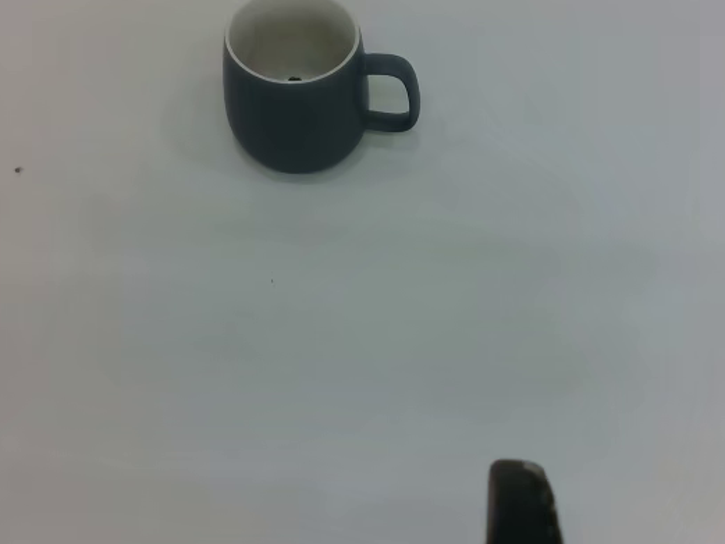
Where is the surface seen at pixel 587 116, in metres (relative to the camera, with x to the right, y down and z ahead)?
(0.157, -0.108, 0.590)

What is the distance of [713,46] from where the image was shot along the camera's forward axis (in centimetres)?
62.1

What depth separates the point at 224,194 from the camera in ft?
1.826

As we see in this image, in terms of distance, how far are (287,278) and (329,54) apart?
14.6 centimetres

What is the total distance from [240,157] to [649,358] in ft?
0.956

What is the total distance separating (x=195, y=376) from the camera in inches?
19.48

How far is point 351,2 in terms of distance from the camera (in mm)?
641

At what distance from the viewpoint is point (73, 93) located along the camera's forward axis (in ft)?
1.956

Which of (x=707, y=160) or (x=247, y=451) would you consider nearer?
(x=247, y=451)

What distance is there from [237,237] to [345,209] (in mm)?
72

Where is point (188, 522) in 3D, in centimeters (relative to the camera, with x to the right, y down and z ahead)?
(-9.3, 13.4, 45.4)

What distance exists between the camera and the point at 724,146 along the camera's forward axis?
0.577m

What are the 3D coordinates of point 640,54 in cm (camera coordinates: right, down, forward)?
(20.2, -15.8, 61.8)

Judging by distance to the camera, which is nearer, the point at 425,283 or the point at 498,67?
the point at 425,283

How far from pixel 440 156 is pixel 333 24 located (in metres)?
0.114

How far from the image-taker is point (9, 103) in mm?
592

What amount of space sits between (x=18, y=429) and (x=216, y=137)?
226 millimetres

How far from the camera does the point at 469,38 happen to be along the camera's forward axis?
2.048 ft

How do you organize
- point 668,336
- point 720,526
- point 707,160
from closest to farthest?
point 720,526, point 668,336, point 707,160

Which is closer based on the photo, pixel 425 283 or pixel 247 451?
pixel 247 451

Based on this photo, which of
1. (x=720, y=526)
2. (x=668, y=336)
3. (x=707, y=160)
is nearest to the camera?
(x=720, y=526)

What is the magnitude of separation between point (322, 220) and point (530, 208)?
137 millimetres

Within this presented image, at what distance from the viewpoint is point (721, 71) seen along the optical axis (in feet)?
2.001
